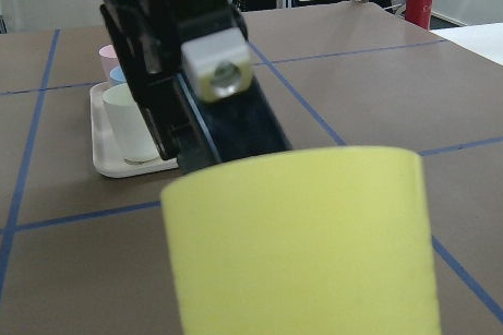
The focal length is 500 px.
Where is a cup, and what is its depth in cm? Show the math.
Position in the image: (130, 131)
Edge pixels: (110, 87), (144, 162)
Size in the image = sqrt((144 - 110)**2 + (162 - 87)**2) = 82 px
Actual size ~ 10.0 cm
Distance = focal length * actual size / size in the image = 500 * 10.0 / 82 = 61.0 cm
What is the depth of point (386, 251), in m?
0.117
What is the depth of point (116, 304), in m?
0.424
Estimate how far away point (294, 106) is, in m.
0.780
